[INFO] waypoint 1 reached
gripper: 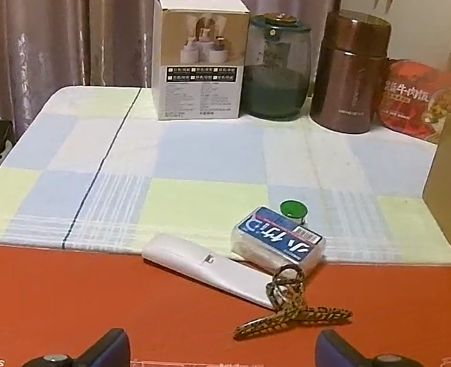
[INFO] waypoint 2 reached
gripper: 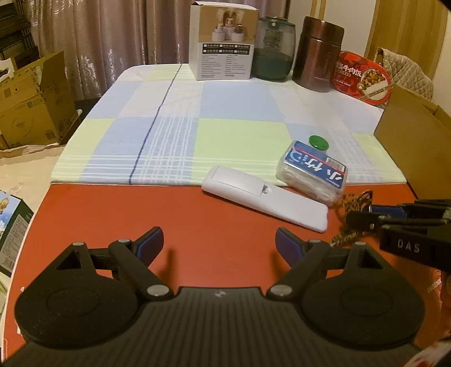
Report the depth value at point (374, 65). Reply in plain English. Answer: 41.8 cm.
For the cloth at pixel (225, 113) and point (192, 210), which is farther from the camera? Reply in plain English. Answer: The cloth at pixel (225, 113) is farther.
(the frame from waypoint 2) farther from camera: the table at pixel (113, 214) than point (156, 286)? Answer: Yes
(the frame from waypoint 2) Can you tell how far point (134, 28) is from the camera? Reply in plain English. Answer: 102.0 cm, roughly.
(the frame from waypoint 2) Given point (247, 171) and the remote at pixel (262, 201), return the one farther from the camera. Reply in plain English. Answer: Farther: point (247, 171)
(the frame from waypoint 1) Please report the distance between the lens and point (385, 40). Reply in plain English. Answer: 66.0 cm, roughly.
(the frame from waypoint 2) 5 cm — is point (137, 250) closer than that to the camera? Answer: No
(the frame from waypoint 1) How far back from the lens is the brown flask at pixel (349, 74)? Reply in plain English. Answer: The brown flask at pixel (349, 74) sits about 68.1 cm away.
